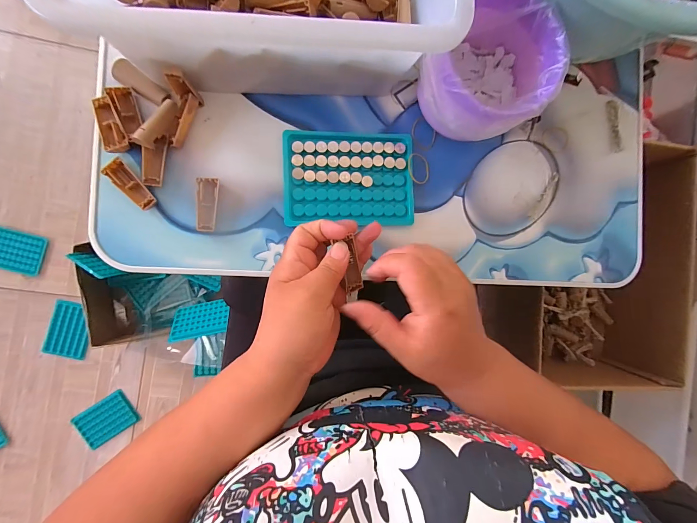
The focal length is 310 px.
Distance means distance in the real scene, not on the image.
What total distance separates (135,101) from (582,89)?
19.10 inches

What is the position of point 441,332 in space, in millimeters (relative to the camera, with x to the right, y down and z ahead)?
(65, 50, 217)

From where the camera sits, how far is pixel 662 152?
0.532 meters

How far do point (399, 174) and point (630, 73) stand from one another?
325 mm

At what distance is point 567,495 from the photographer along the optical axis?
0.169m

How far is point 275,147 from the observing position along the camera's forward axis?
12.29 inches

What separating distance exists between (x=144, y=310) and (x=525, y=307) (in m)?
0.821

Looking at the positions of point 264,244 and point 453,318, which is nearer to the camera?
point 453,318

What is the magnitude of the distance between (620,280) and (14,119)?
1.276 meters

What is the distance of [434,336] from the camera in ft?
0.717

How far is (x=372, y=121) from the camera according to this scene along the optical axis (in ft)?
1.083

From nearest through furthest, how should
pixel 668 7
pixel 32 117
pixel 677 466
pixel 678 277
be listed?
1. pixel 668 7
2. pixel 678 277
3. pixel 677 466
4. pixel 32 117

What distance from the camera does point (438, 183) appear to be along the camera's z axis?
33.4 centimetres

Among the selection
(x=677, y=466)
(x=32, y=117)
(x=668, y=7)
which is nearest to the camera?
(x=668, y=7)

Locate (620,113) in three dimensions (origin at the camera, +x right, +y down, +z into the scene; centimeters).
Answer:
(31.9, -17.4, 36.4)

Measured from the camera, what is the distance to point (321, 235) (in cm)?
26.0

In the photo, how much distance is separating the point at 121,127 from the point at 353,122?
0.218 metres

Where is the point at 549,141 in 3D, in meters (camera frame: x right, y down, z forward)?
(0.228, -0.137, 0.353)

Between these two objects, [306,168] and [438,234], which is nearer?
[306,168]

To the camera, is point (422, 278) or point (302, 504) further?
point (422, 278)

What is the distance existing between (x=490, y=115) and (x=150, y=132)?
0.295 meters

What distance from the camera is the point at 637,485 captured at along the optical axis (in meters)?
0.243

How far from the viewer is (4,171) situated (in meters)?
0.759
